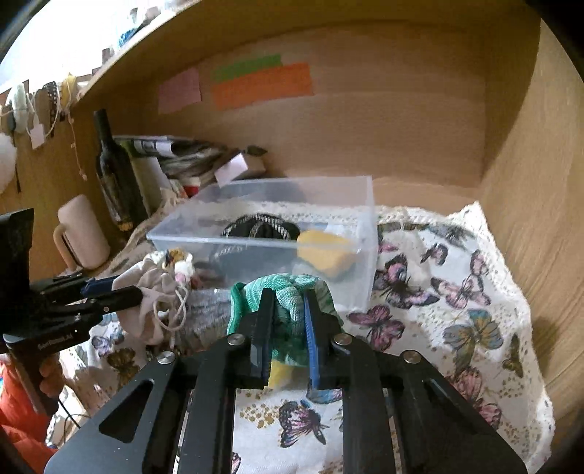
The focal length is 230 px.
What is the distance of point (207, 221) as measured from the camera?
0.357m

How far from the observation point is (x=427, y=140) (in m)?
0.302

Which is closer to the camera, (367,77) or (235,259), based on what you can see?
(235,259)

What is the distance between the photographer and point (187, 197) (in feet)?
1.302

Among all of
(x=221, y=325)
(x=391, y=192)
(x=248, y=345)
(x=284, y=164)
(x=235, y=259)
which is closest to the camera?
(x=248, y=345)

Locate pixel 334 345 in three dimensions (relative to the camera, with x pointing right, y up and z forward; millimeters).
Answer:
(17, -37, 73)

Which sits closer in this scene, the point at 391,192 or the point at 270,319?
the point at 270,319

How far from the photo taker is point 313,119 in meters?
0.356

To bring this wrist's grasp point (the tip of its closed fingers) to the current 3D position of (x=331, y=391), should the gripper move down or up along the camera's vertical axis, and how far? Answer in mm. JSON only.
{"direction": "down", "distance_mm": 72}

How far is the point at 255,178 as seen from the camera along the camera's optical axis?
429mm

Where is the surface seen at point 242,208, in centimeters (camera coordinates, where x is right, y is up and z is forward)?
(-7.7, 5.9, 39.0)

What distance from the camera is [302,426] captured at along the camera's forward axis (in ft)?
0.374

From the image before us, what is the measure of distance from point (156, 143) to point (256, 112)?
0.650 feet

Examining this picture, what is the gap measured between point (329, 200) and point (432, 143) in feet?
0.715

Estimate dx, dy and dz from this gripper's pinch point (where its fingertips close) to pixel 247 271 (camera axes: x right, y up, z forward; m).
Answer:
(-0.040, 0.008, 0.088)

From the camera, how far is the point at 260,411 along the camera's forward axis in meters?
0.128

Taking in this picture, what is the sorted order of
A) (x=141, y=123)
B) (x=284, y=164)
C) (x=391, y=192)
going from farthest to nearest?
(x=141, y=123) > (x=284, y=164) > (x=391, y=192)

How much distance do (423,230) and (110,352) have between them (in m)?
0.417

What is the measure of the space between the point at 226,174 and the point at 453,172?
0.419 m

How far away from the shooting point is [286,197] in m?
0.350

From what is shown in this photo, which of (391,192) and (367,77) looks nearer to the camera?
(367,77)

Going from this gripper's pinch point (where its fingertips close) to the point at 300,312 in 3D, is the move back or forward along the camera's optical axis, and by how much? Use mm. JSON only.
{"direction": "back", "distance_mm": 25}

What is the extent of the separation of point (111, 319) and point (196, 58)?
478 mm

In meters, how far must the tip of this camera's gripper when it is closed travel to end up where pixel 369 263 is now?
0.076

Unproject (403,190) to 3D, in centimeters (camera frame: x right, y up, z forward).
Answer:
(21.6, 9.6, 37.1)

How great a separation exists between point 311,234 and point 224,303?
120mm

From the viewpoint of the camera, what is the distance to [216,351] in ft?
0.224
